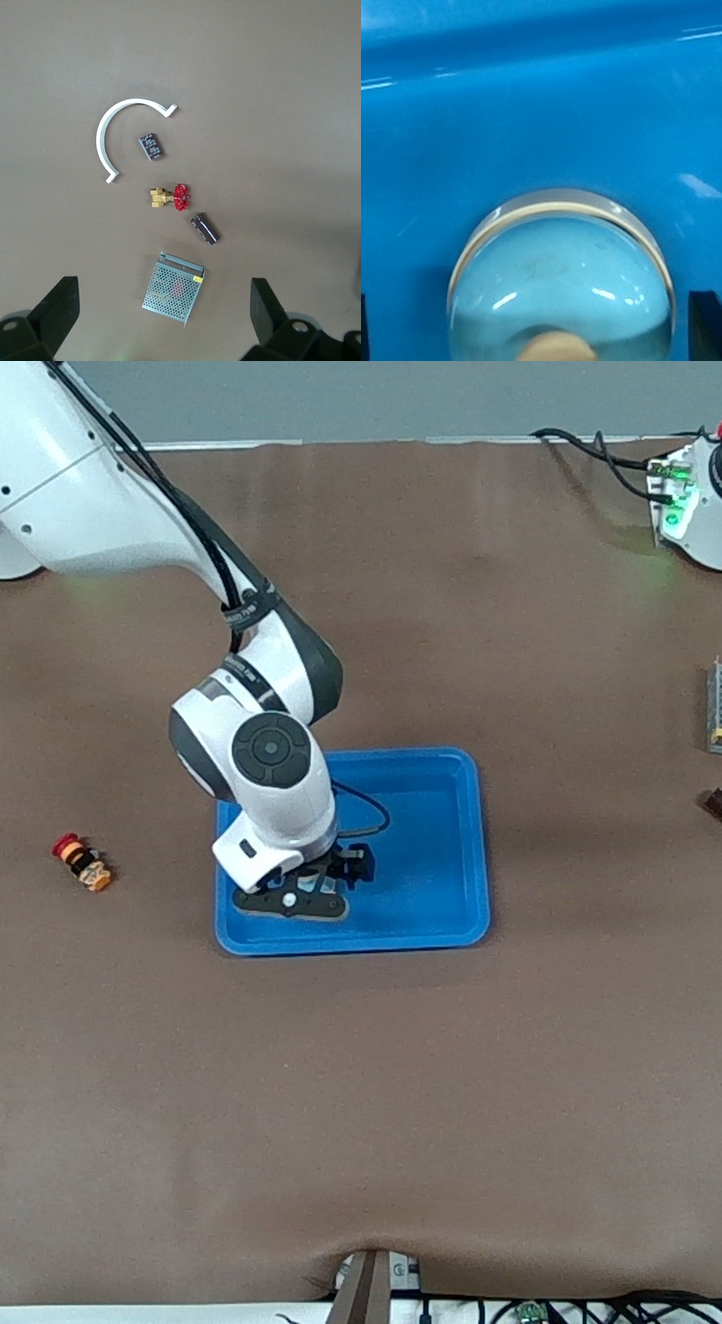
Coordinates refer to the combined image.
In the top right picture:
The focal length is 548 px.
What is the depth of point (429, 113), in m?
0.161
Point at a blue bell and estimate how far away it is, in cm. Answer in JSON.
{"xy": [563, 305], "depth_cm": 13.0}
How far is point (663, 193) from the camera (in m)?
0.161
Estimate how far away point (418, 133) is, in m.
0.162
